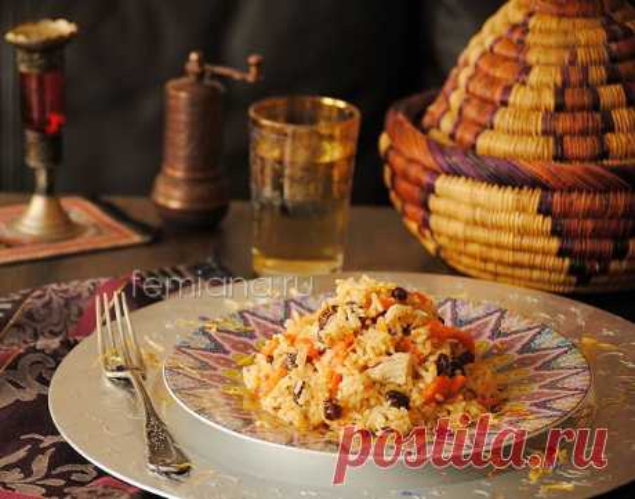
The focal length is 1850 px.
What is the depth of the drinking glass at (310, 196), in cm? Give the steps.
Edges: (301, 96), (301, 274)
True size ≈ 11.5 cm
Size in pixels = 274 − 96 = 178 px
Depth = focal length × true size / size in pixels = 1850 × 11.5 / 178 = 119.5 cm
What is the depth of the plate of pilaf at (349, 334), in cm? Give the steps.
Edges: (163, 377), (575, 345)
True size ≈ 21.3 cm
Size in pixels = √((575 − 163)² + (377 − 345)²) = 413 px
Depth = focal length × true size / size in pixels = 1850 × 21.3 / 413 = 95.4 cm
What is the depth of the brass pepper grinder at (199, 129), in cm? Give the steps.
Edges: (218, 65), (177, 228)
True size ≈ 11.6 cm
Size in pixels = √((218 − 177)² + (228 − 65)²) = 168 px
Depth = focal length × true size / size in pixels = 1850 × 11.6 / 168 = 127.7 cm
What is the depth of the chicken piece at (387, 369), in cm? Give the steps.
Edges: (367, 370), (412, 370)
True size ≈ 2.3 cm
Size in pixels = 412 − 367 = 45 px
Depth = focal length × true size / size in pixels = 1850 × 2.3 / 45 = 94.6 cm
